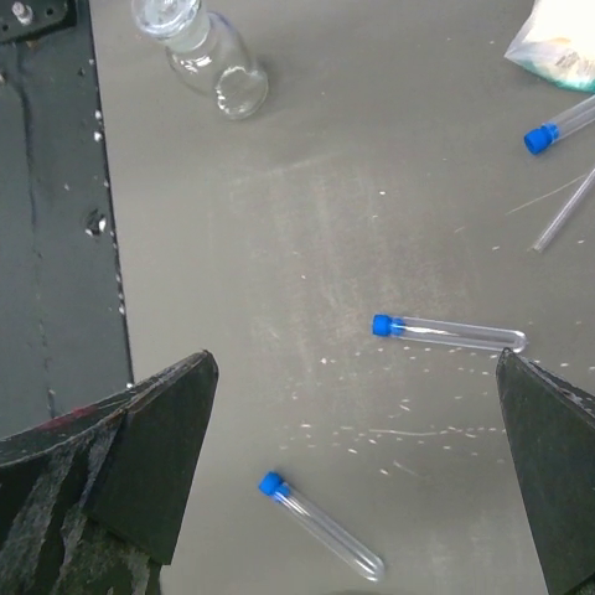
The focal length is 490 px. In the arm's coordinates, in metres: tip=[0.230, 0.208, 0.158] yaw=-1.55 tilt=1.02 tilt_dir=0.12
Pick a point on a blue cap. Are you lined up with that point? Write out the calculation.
Blue cap: at (539, 136)
Going straight down, the gripper lands at: (396, 368)
Error right in the image ≈ 0.086 m
Error up in the image ≈ 0.134 m
Image right, in the arm's axes = (cos(yaw), sin(yaw)) = (cos(-1.55), sin(-1.55)) = (0.021, -1.000)
Image up, in the arm's axes = (-sin(yaw), cos(yaw)) = (1.000, 0.021)
Move = error right × image right + error up × image up = 0.086 × (0.021, -1.000) + 0.134 × (1.000, 0.021) = (0.136, -0.083) m
Target = tip + move = (0.230, 0.208) + (0.136, -0.083) = (0.366, 0.125) m
Distance to move = √(0.136² + (-0.083)²) = 0.159 m
Lined up (within 0.02 m)? 0.159 ≥ 0.02, so no
